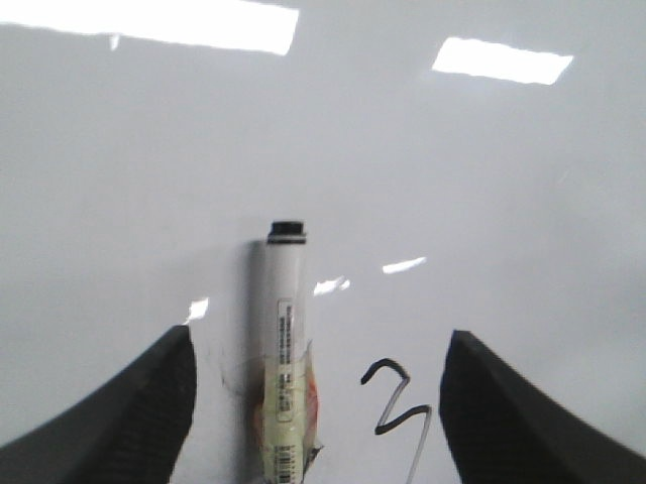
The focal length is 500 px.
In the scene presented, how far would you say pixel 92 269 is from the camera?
166mm

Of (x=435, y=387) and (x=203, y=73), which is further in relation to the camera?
(x=435, y=387)

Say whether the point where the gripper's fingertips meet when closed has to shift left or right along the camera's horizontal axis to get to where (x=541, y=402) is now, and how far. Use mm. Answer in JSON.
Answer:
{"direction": "right", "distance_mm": 37}

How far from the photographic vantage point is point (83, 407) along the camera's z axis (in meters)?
0.08

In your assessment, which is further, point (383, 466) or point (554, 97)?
point (554, 97)

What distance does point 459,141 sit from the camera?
251 mm

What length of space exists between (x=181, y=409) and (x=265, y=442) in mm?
97

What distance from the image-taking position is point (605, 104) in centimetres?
31.1

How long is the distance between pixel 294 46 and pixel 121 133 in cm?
7.6

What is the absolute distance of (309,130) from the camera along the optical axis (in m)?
0.21

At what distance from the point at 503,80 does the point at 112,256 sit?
209 millimetres

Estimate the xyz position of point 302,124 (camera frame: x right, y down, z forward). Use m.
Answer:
(-0.009, -0.040, 0.205)

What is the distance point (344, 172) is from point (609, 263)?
212 millimetres

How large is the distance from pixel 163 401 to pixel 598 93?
313 mm

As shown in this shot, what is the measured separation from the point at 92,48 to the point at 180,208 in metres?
0.06

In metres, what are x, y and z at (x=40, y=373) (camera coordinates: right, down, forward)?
(-0.090, 0.048, 0.160)

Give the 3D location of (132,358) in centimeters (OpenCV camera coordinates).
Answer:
(-6.7, 4.8, 17.5)

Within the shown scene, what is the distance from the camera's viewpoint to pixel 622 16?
12.36 inches

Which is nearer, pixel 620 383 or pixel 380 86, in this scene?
pixel 380 86

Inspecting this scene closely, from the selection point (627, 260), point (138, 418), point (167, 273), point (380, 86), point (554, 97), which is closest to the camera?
point (138, 418)

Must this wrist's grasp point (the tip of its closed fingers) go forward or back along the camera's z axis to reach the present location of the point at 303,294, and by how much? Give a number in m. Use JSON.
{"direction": "forward", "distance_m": 0.081}

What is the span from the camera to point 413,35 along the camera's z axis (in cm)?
23.0

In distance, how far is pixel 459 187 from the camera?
25.3 cm

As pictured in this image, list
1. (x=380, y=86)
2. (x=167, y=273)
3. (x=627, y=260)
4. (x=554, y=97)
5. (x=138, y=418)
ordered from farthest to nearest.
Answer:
(x=627, y=260)
(x=554, y=97)
(x=380, y=86)
(x=167, y=273)
(x=138, y=418)

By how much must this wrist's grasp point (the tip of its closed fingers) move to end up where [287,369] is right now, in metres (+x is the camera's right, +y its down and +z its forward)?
(-0.013, 0.021, 0.066)

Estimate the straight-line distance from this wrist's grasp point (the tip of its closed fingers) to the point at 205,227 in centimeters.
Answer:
8.8

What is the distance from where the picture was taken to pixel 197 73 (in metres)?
0.18
